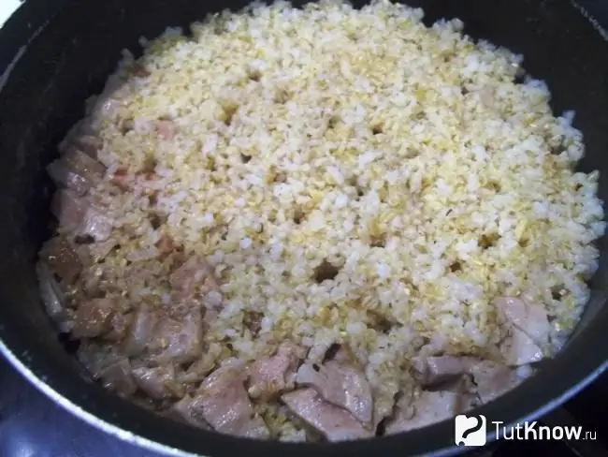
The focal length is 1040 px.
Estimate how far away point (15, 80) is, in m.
0.429
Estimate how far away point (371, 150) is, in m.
0.476
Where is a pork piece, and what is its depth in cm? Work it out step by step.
Pixel: (325, 416)
Endpoints: (283, 393), (370, 436)
Apparent size = sqrt((370 - 283)**2 + (436 - 393)**2) = 97 px
Physical size ~ 3.6 cm
Depth = focal length * physical size / apparent size = 1040 * 3.6 / 97 = 38.6 cm
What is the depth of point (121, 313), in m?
0.425
